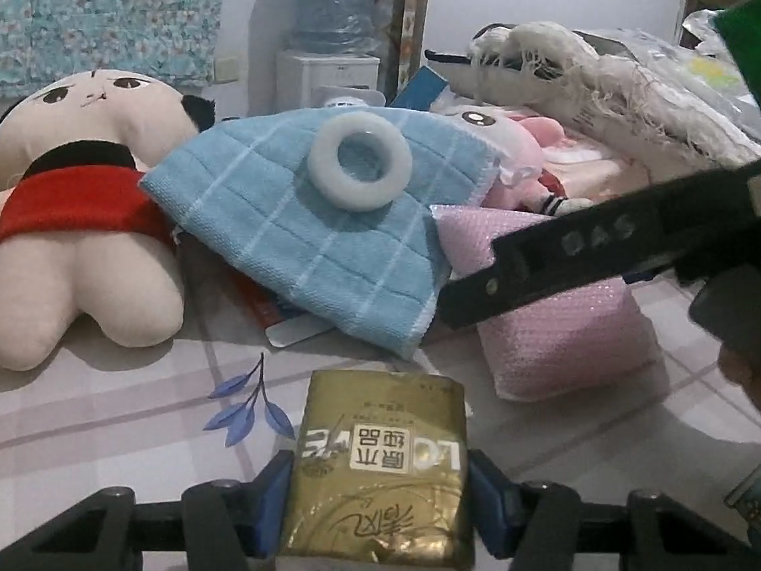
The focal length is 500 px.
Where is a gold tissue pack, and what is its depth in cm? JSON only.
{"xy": [381, 477], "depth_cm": 12.1}
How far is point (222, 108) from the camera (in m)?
1.434
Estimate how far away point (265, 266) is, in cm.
21.0
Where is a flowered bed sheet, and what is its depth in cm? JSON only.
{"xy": [109, 422], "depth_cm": 17.5}
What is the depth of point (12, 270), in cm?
17.8
